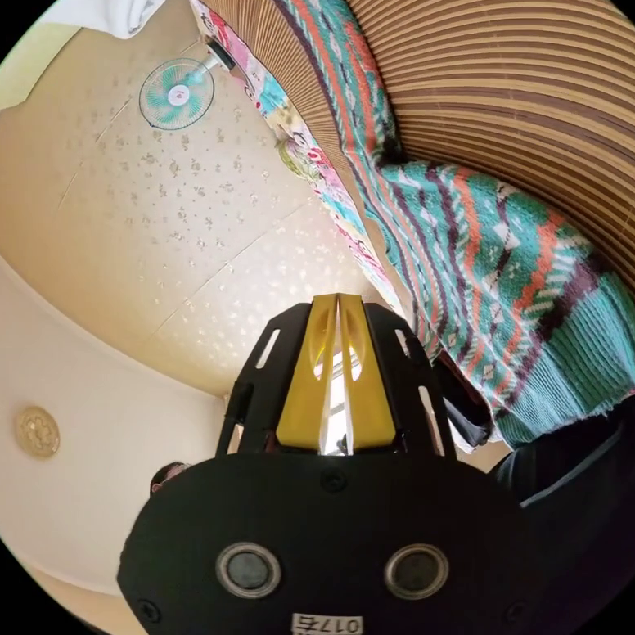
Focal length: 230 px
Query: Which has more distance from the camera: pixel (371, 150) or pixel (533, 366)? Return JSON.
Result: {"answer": "pixel (371, 150)"}
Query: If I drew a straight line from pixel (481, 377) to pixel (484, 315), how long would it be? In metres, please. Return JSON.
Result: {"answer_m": 0.185}
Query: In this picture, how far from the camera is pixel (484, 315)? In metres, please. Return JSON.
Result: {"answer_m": 0.250}
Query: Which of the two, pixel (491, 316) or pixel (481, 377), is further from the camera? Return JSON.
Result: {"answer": "pixel (481, 377)"}
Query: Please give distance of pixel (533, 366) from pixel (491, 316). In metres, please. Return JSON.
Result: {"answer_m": 0.081}
